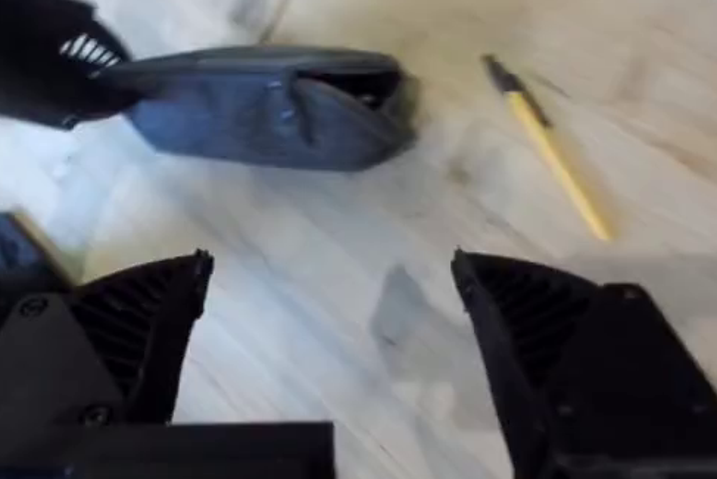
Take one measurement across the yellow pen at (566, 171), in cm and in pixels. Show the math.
Real size ≈ 14.5 cm
Opposite edges: (491, 57), (610, 236)
Size in the image = √((610 - 491)² + (236 - 57)²) = 215 px
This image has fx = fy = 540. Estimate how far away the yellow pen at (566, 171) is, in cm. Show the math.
Depth = focal length × real size / size in the image = 540 × 14.5 / 215 = 36.4 cm
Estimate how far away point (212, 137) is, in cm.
40.0
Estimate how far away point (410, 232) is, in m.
0.395
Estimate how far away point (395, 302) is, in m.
0.396
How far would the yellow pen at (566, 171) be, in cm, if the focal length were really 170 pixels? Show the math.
Depth = focal length × real size / size in the image = 170 × 14.5 / 215 = 11.5 cm
